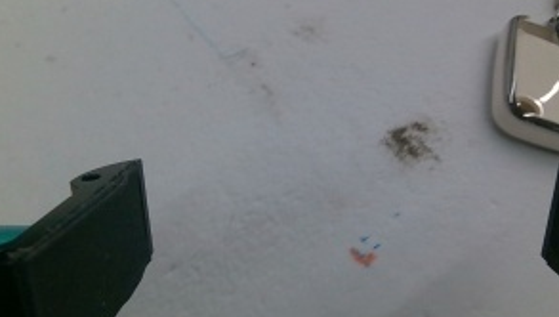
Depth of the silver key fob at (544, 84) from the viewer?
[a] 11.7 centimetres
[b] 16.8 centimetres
b
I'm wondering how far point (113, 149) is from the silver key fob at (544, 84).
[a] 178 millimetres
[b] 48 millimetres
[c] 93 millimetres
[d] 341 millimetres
a
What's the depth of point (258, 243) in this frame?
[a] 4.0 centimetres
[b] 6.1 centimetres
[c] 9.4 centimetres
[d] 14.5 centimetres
d
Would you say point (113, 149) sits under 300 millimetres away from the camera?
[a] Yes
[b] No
a
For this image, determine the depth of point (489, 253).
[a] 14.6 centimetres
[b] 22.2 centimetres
a
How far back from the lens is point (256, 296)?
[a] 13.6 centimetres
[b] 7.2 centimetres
a
